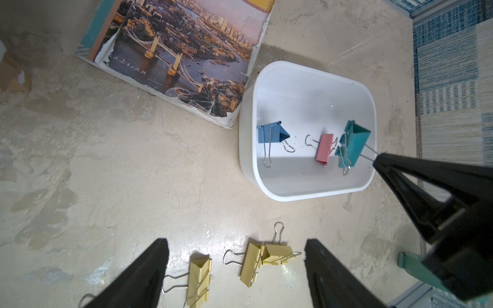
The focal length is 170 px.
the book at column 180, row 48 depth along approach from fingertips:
17 centimeters.
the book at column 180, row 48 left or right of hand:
Left.
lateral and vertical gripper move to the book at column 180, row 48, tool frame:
7 centimeters to the left, then 10 centimeters up.
